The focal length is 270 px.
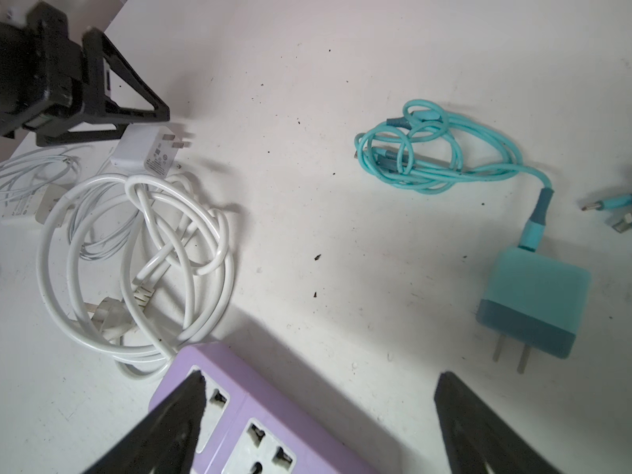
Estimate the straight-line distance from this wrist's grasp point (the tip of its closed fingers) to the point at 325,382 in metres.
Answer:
0.098

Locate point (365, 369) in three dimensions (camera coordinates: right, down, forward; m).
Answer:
(0.034, 0.083, 0.179)

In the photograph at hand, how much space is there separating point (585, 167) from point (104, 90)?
1.177 ft

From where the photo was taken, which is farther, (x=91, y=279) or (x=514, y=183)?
(x=91, y=279)

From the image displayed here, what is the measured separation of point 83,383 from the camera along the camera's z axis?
9.46 inches

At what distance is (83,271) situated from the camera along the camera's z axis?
0.933 feet

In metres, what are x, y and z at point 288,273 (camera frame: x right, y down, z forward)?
(-0.022, 0.028, 0.218)

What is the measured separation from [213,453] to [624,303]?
0.252m

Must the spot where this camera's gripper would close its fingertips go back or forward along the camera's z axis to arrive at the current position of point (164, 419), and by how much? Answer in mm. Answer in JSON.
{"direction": "back", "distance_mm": 23}

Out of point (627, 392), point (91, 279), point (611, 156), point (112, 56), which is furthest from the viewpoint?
point (91, 279)

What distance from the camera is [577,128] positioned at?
0.618 ft

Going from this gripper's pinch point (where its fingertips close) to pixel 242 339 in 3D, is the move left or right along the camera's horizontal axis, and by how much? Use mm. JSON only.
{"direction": "left", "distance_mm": 60}

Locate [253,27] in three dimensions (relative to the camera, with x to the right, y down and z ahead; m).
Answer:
(-0.080, -0.251, 0.340)

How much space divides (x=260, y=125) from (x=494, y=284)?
0.807 feet

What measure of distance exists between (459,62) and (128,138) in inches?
12.81

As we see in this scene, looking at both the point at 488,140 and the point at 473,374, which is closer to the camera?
the point at 473,374

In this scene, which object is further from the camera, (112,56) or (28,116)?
(112,56)

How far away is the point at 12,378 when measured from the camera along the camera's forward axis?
265 mm

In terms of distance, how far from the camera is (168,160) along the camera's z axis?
0.940ft

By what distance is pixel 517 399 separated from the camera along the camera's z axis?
0.152 metres

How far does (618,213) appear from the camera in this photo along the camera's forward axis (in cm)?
16.5

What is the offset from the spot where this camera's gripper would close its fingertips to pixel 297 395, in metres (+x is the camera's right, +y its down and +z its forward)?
(-0.015, 0.053, 0.091)

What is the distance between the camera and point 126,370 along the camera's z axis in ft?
0.752

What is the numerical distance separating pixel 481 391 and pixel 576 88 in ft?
0.723

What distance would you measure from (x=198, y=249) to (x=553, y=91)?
0.322 metres

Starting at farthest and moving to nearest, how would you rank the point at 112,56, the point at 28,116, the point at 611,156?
the point at 112,56 > the point at 28,116 > the point at 611,156

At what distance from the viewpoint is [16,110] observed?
0.197 meters
